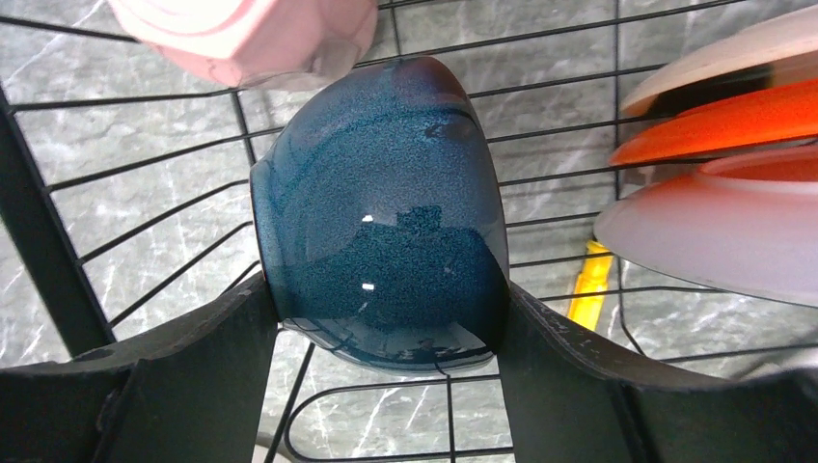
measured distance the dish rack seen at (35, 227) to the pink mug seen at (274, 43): 3.9 in
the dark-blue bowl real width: 2.7 in
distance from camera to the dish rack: 5.3 in
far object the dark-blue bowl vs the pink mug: the pink mug
